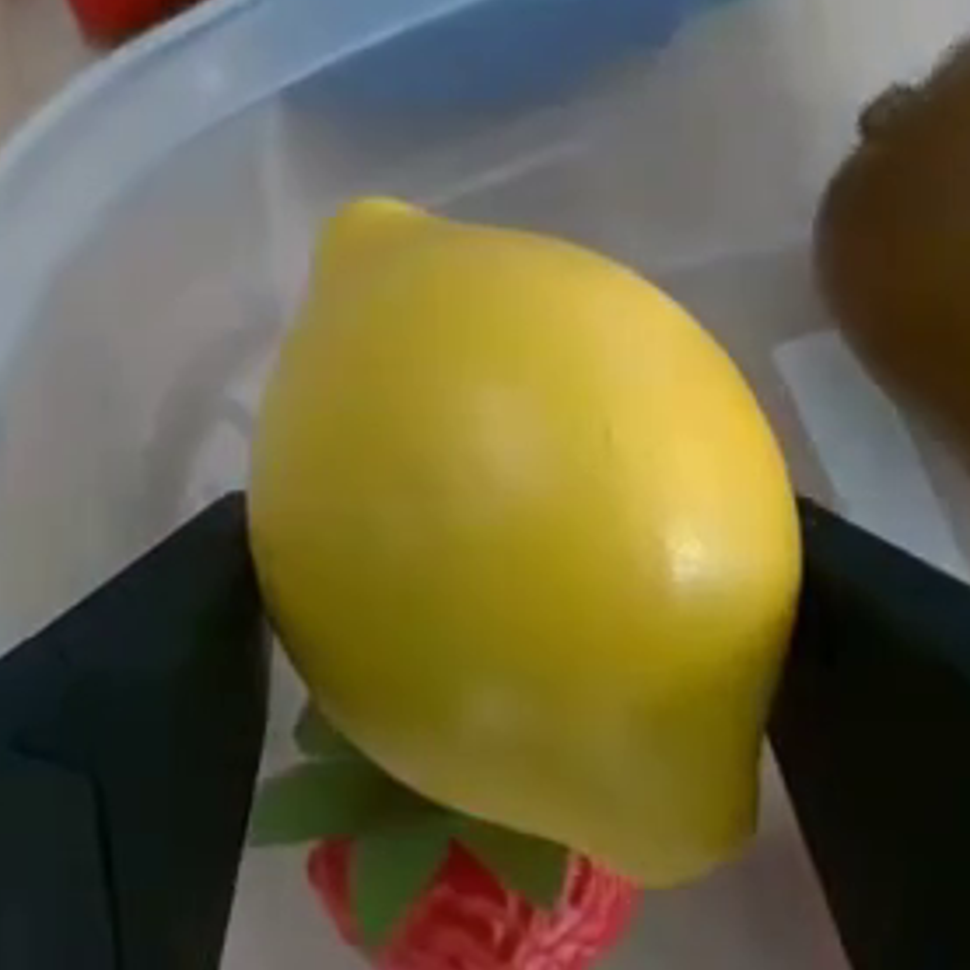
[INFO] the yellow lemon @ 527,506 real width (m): 0.039
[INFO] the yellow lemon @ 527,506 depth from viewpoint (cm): 7.4
